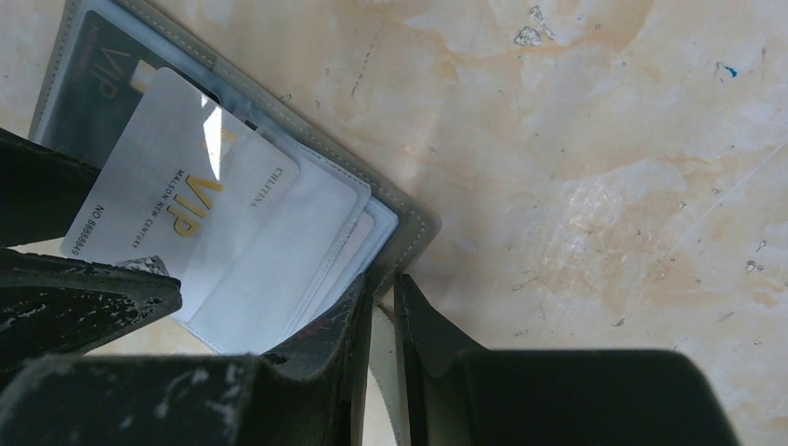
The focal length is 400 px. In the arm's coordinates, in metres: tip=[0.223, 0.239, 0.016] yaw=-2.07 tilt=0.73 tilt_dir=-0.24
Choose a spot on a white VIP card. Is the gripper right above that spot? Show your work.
White VIP card: at (195, 180)
Spot straight below the gripper: (385, 278)
Error right in the picture: about -0.066 m
Error up in the picture: about 0.036 m
Picture right, in the arm's axes = (cos(yaw), sin(yaw)) = (cos(-2.07), sin(-2.07)) = (-0.479, -0.878)
Picture up, in the arm's axes = (-sin(yaw), cos(yaw)) = (0.878, -0.479)
Move = error right * picture right + error up * picture up = -0.066 * (-0.479, -0.878) + 0.036 * (0.878, -0.479) = (0.063, 0.041) m
Goal = tip + move = (0.223, 0.239) + (0.063, 0.041) = (0.286, 0.280) m
Distance to move = sqrt(0.063^2 + 0.041^2) = 0.075 m
Lined up (within 0.02 m)? 0.075 >= 0.02, so no
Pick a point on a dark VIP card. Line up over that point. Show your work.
Dark VIP card: at (113, 64)
Spot straight below the gripper: (385, 278)
Error right in the picture: about -0.103 m
Error up in the picture: about 0.078 m
Picture right, in the arm's axes = (cos(yaw), sin(yaw)) = (cos(-2.07), sin(-2.07)) = (-0.479, -0.878)
Picture up, in the arm's axes = (-sin(yaw), cos(yaw)) = (0.878, -0.479)
Move = error right * picture right + error up * picture up = -0.103 * (-0.479, -0.878) + 0.078 * (0.878, -0.479) = (0.118, 0.053) m
Goal = tip + move = (0.223, 0.239) + (0.118, 0.053) = (0.341, 0.292) m
Distance to move = sqrt(0.118^2 + 0.053^2) = 0.129 m
Already lined up (within 0.02 m)? 0.129 >= 0.02, so no
